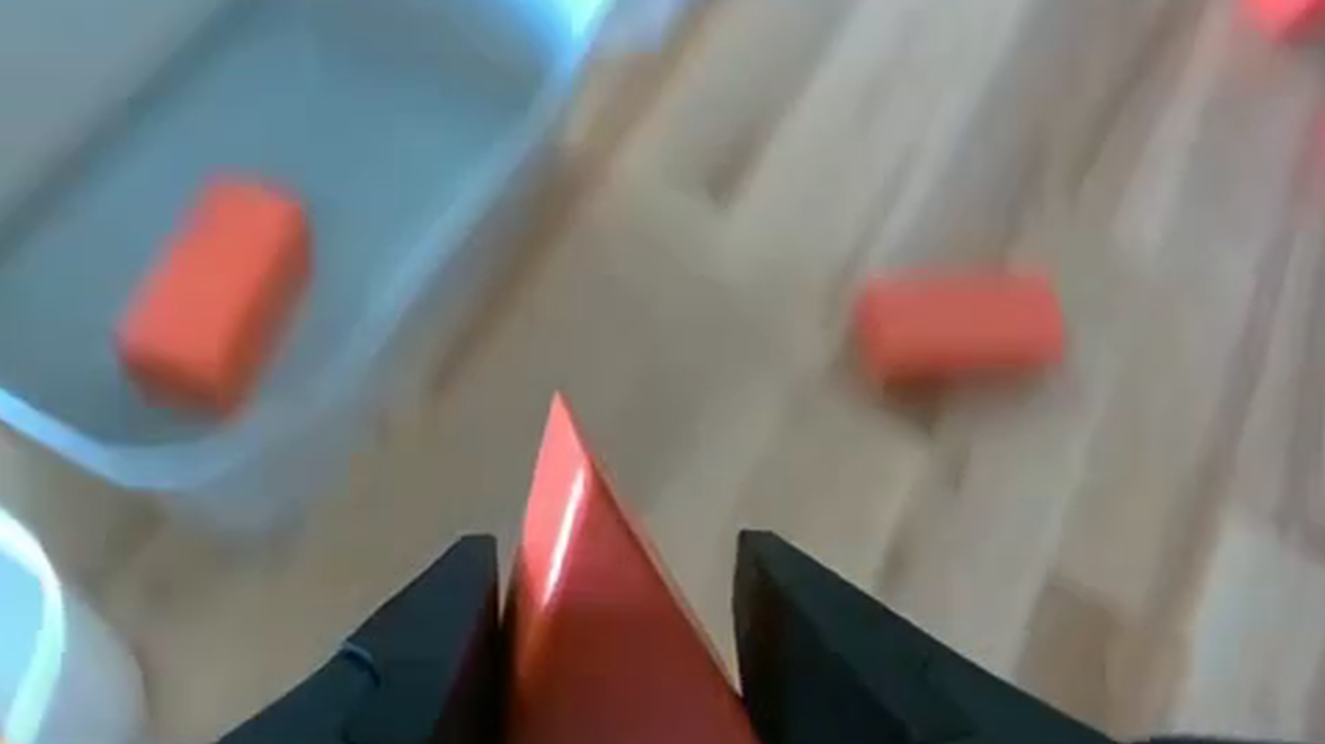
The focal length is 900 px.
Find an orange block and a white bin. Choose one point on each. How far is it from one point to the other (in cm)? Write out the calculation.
Orange block: pixel (209, 312), depth ~ 23.7 cm
White bin: pixel (340, 56), depth ~ 31.0 cm
Gap across the image ~ 9.9 cm
Depth gap = 31.0 - 23.7 = 7.3 cm
Distance = sqrt(gap across the image**2 + depth gap**2) = sqrt(9.9**2 + 7.3**2) = 12.3 cm
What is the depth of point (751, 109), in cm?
32.1
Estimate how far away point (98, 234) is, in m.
0.275
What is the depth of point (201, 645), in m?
0.231
